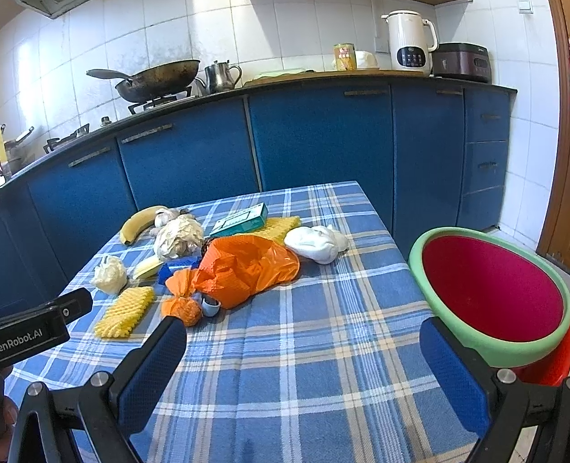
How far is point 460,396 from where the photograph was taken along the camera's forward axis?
0.207ft

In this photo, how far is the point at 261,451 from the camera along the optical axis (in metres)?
0.146

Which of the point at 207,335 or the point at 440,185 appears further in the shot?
the point at 440,185

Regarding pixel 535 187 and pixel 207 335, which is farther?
pixel 535 187

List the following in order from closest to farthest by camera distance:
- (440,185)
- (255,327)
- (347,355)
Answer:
1. (347,355)
2. (255,327)
3. (440,185)

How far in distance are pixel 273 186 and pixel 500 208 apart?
1249mm

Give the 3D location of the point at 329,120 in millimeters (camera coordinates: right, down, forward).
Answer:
(130, -335, 776)

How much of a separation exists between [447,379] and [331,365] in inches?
5.72

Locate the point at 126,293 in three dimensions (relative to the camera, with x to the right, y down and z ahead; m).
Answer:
(-0.207, 0.079, 0.312)

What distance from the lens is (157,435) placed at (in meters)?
0.158

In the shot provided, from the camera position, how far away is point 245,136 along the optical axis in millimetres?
741

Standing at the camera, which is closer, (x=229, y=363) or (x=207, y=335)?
(x=229, y=363)

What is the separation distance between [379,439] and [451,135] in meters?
1.099

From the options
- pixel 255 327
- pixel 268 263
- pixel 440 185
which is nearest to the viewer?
pixel 255 327

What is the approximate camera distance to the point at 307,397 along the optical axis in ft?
0.600

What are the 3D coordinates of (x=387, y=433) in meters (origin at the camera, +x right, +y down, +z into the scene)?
(0.067, 0.138, 0.143)

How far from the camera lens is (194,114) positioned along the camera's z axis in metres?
0.679

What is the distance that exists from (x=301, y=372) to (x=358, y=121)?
0.782 metres

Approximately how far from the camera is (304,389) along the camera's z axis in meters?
0.190

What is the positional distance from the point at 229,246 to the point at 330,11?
4.411 feet

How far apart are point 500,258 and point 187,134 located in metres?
0.776

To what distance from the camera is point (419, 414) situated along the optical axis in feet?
0.484

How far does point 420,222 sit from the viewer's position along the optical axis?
3.430 feet
